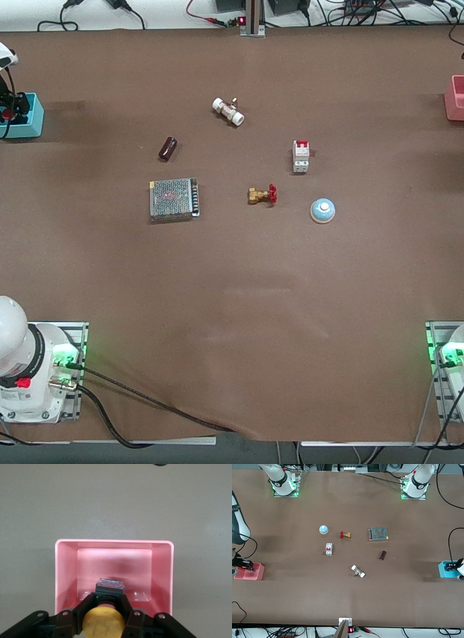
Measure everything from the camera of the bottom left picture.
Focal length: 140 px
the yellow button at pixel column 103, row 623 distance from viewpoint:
120 mm.
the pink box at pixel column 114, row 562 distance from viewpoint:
238 mm.
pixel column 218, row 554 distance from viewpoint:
245 mm.
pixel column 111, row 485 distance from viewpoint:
239 mm.
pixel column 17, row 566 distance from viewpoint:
237 mm.
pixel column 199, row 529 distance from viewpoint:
243 mm.
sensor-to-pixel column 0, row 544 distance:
235 mm.
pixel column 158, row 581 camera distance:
213 mm.
